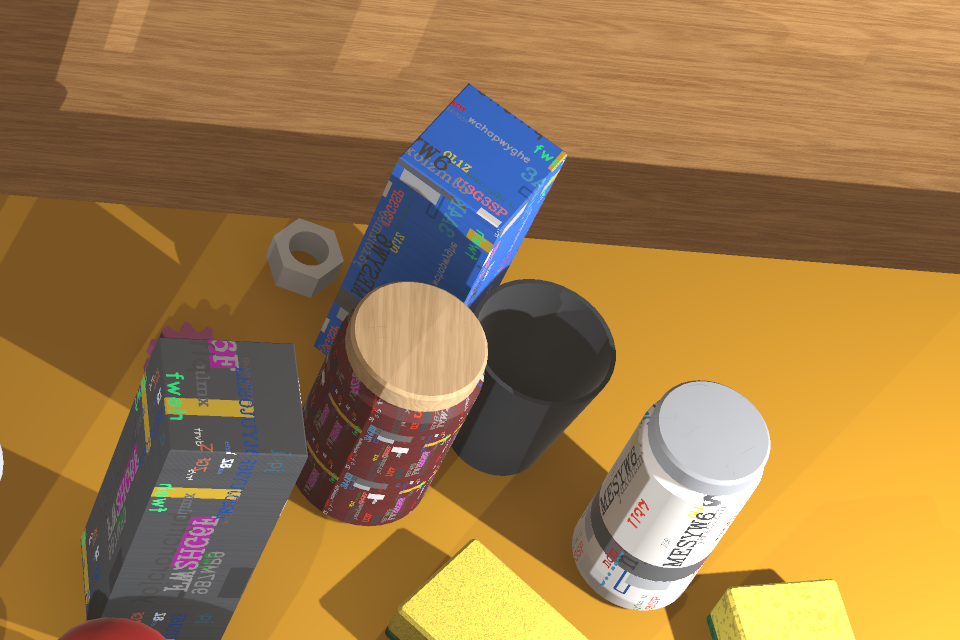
the box @ (195,485) depth - 1.65 meters
the jar @ (390,402) distance to camera - 1.78 meters
point (717,250) vs the cup @ (538,363) closest - the cup @ (538,363)
nearer the camera, point (139,473) or point (952,409) - point (139,473)
real distance the cup @ (538,363) to the jar @ (390,402) - 0.18 meters
distance camera to point (539,40) - 2.14 meters
